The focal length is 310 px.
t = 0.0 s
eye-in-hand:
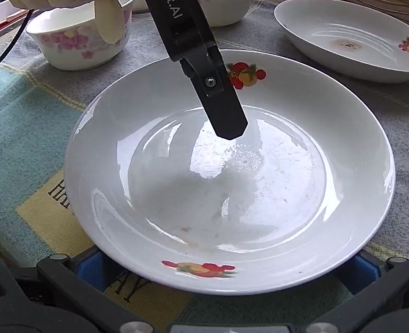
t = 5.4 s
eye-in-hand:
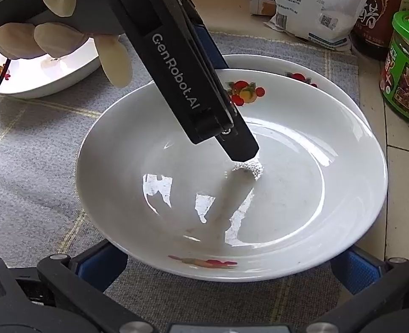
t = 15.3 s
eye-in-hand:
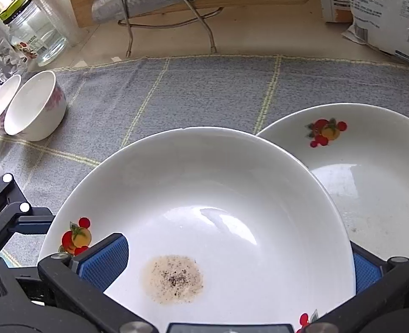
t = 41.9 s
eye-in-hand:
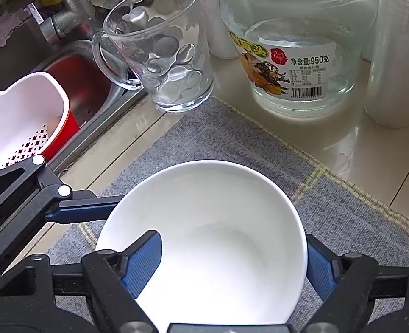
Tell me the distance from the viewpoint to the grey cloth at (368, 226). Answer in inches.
The grey cloth at (368, 226) sits about 7.1 in away.
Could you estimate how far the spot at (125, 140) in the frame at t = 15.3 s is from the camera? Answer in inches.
Estimated at 13.7 in.
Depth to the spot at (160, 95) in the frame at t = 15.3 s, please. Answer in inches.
It's 14.1 in away.
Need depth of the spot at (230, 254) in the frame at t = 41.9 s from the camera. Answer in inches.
Depth: 5.8 in.
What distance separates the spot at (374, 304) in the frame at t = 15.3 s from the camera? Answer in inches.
Close to 2.4 in.
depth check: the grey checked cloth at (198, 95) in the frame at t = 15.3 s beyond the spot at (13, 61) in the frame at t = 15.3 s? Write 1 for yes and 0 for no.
0
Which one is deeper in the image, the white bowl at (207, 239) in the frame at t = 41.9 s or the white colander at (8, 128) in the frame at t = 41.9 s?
the white colander
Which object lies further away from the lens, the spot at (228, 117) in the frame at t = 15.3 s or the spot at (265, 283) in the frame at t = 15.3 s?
The spot at (228, 117) in the frame at t = 15.3 s is further.
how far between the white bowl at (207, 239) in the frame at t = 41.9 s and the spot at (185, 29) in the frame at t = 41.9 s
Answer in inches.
I'd say 5.8 in.
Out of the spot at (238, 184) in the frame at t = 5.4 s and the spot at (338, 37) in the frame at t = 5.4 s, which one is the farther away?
The spot at (338, 37) in the frame at t = 5.4 s is farther.
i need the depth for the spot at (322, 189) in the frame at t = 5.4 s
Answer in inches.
Its depth is about 5.9 in.
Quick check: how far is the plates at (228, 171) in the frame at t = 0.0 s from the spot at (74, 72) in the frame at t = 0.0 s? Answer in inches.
It's about 8.0 in.
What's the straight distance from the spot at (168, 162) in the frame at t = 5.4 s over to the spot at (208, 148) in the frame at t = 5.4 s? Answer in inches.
They're about 0.9 in apart.
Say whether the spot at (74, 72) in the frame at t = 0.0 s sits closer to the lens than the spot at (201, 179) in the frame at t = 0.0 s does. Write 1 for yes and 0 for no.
0
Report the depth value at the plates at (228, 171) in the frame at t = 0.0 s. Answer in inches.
I'd say 6.5 in.
